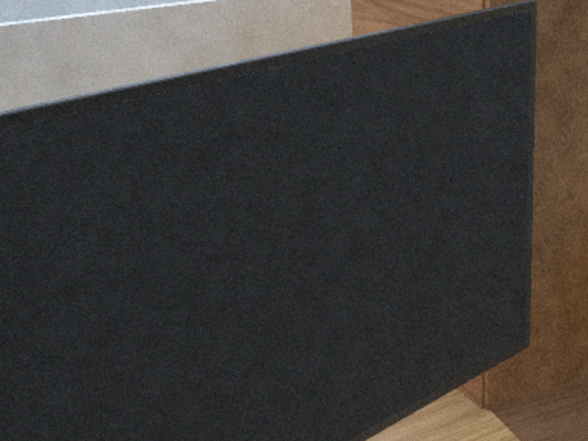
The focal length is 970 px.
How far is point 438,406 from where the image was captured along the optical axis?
3.666ft

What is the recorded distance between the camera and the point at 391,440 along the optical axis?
106.7cm

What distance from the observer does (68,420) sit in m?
0.71

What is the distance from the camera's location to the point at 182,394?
0.77 meters

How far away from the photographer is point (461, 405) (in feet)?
3.66

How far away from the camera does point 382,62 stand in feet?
2.63

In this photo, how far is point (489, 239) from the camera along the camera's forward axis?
95.3 centimetres

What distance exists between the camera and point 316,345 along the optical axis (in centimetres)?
84.2

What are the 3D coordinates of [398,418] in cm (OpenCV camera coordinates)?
(10.1, 19.0, 93.9)

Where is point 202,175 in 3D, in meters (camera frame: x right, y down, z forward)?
(-0.066, -0.033, 0.723)

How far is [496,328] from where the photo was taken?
39.35 inches
